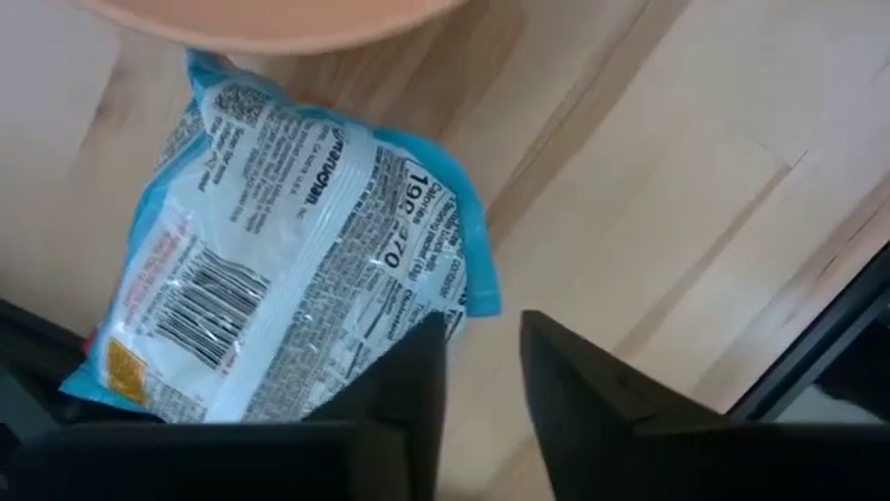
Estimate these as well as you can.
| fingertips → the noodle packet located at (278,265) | 6.1cm |
